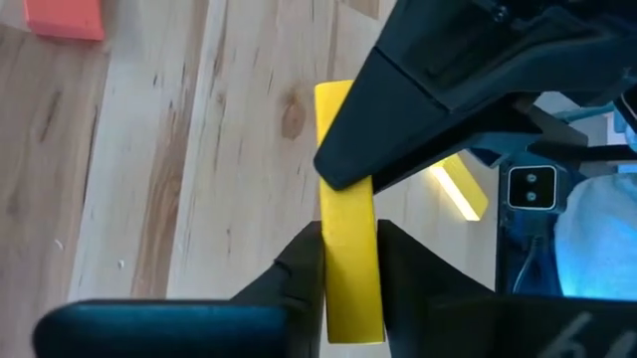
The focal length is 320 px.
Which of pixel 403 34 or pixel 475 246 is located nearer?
pixel 403 34

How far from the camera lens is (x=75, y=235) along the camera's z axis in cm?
16.0

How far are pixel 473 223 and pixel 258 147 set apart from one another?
0.23 metres

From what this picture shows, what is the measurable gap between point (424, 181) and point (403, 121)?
21.8 centimetres

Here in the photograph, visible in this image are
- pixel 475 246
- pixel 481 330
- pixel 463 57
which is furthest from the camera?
pixel 475 246

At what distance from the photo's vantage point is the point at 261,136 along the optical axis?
21.4 cm

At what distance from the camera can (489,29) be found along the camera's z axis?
79 millimetres

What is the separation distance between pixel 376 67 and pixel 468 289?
58 mm

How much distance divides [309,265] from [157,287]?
0.465ft

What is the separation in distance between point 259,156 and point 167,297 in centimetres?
9.9

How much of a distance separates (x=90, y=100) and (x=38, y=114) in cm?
2.3

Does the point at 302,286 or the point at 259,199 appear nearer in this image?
the point at 302,286

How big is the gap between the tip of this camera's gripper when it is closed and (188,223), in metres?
0.12

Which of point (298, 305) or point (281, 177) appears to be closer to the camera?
point (298, 305)

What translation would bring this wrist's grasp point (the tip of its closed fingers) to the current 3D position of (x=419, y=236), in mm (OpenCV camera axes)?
(77, 29, 174)

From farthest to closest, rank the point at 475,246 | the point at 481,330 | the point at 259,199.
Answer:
1. the point at 475,246
2. the point at 259,199
3. the point at 481,330

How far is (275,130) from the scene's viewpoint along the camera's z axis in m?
0.22

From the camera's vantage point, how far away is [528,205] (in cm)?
32.5

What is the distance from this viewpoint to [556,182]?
0.31m

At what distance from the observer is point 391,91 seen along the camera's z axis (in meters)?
0.08

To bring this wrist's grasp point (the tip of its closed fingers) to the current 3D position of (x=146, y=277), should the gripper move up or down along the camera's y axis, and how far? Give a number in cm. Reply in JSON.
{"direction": "down", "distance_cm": 3.4}

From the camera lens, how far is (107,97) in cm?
17.0

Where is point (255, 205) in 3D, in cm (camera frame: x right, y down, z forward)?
(-4.2, 1.5, 20.9)

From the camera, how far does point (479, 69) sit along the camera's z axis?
7.9 cm

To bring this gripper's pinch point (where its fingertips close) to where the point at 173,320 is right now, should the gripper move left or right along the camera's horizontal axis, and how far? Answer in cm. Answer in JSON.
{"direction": "left", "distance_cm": 2.6}

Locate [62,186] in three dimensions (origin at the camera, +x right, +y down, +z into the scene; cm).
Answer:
(-12.9, 0.2, 15.9)

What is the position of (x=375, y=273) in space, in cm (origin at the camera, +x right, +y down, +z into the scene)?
(1.5, 2.5, 8.7)
